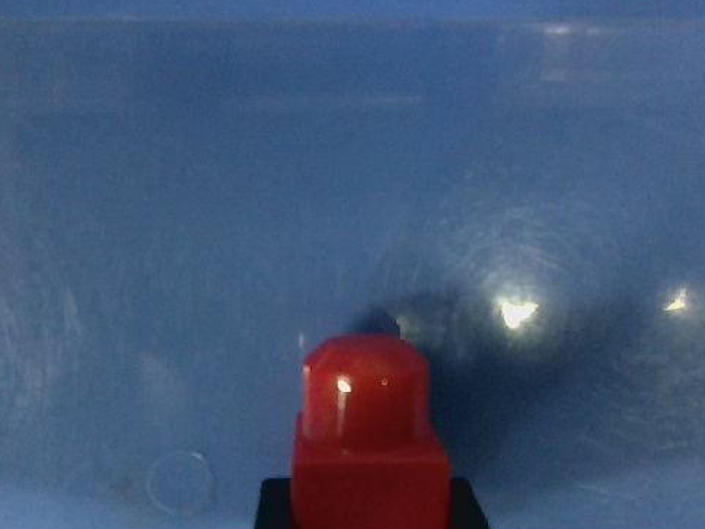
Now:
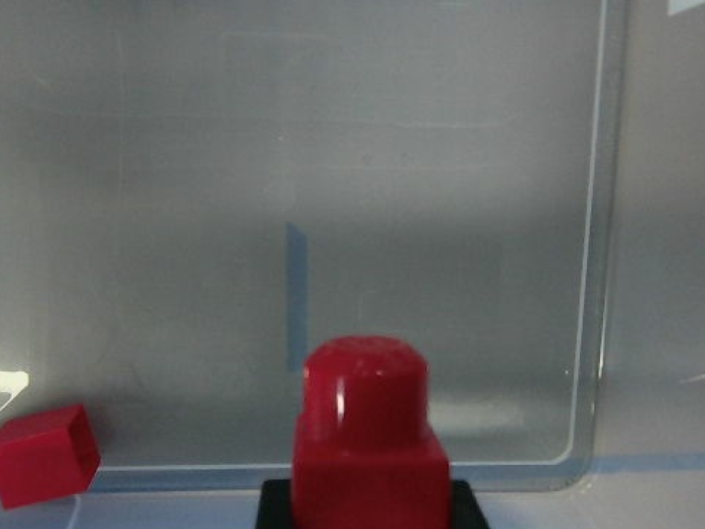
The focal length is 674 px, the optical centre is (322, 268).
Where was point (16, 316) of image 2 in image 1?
out of view
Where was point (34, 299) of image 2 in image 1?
out of view
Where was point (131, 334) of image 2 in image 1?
out of view
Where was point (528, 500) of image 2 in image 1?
out of view
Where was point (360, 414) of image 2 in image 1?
moved
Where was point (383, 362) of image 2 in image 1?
moved
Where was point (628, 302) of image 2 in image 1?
out of view
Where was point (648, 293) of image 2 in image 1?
out of view
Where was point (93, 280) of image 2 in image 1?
out of view
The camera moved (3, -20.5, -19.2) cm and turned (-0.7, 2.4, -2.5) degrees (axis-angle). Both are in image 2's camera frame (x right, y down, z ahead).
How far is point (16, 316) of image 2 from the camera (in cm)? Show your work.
In image 1: out of view, so can't triangulate
Depth by eye ≈ 31.2 cm
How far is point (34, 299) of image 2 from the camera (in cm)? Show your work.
In image 1: out of view, so can't triangulate
Depth by eye ≈ 31.1 cm
